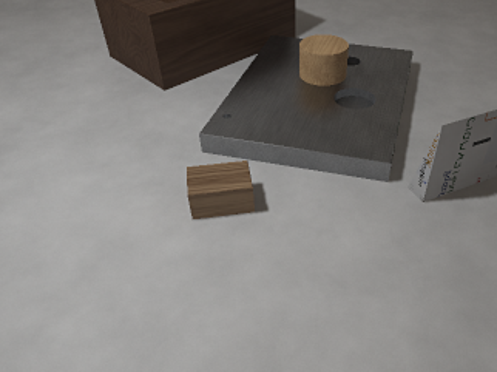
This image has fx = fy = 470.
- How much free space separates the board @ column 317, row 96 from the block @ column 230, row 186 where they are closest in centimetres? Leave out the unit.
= 3.3
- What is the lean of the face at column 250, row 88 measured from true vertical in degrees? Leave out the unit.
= 90
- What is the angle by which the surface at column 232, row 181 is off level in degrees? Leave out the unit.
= 1
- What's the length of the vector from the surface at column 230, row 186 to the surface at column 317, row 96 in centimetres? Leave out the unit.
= 15.8
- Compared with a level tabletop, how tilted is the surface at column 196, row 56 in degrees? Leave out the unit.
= 90
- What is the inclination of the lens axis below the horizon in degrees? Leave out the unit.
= 39
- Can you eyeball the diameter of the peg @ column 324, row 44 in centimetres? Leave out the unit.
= 4.8
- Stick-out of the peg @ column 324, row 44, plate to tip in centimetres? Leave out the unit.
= 3.1
